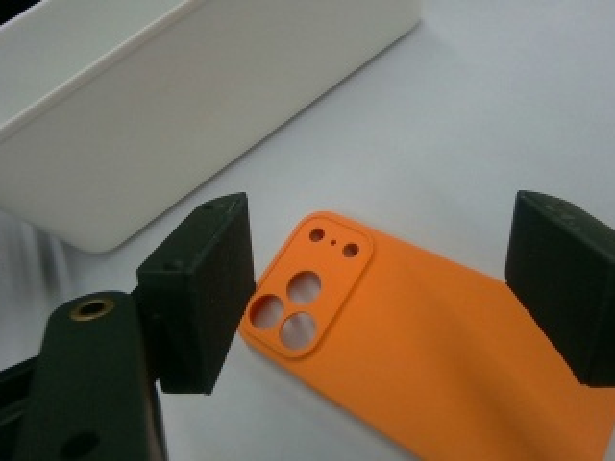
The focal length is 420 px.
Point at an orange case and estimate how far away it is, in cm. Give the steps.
Pixel: (429, 354)
Edge pixels: (388, 434), (489, 277)
Size in pixels = √((489 - 388)² + (434 - 277)²) = 187 px
Actual size ≈ 7.3 cm
Depth = focal length × actual size / size in pixels = 420 × 7.3 / 187 = 16.4 cm
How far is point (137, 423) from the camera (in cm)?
4.9
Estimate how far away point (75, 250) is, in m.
0.264
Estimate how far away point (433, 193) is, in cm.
21.5
